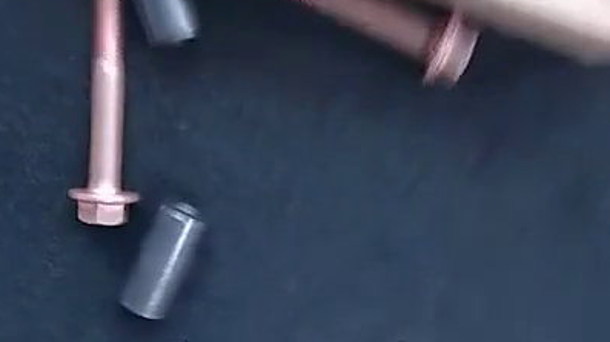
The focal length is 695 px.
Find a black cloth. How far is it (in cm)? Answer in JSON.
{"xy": [392, 181], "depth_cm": 22.2}
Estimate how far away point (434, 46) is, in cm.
19.8
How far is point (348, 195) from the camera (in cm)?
22.4
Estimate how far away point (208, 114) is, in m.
0.221
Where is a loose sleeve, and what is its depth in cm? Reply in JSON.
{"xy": [162, 259], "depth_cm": 21.8}
